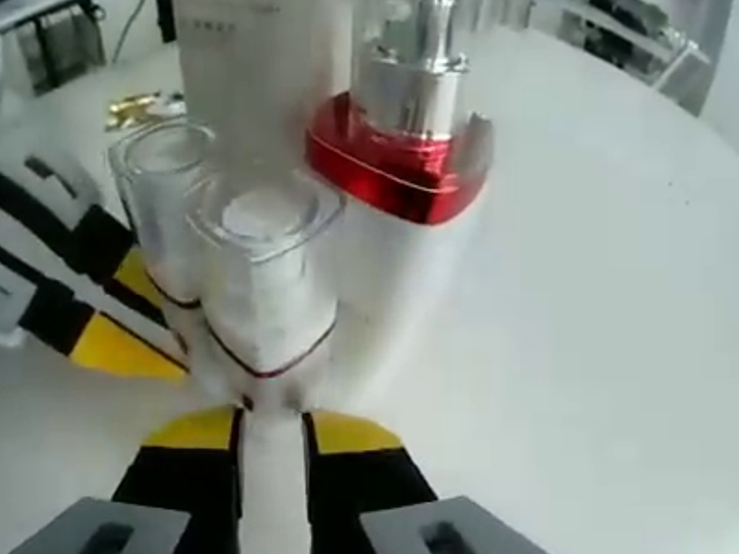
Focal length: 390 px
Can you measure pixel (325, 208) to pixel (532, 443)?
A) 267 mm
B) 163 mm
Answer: B) 163 mm
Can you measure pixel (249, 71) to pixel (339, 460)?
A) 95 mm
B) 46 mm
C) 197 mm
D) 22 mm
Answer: A) 95 mm
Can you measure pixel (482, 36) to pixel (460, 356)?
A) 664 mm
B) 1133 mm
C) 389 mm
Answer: A) 664 mm
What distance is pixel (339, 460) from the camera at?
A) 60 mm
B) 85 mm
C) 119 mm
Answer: B) 85 mm
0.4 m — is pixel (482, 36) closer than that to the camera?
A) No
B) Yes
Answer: A) No
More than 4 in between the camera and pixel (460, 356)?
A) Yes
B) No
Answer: A) Yes
